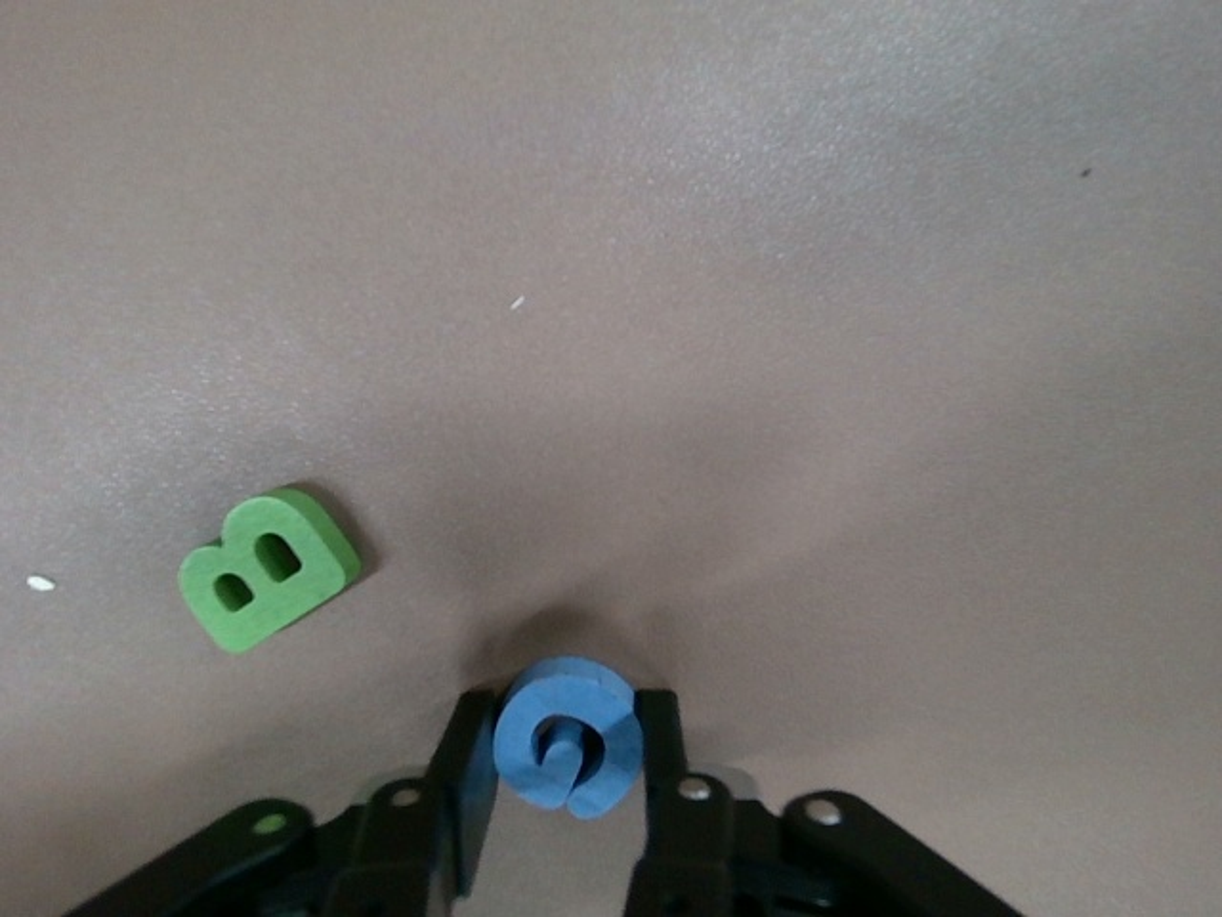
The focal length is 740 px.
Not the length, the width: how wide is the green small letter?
roughly 34 millimetres
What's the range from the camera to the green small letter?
roughly 147 millimetres
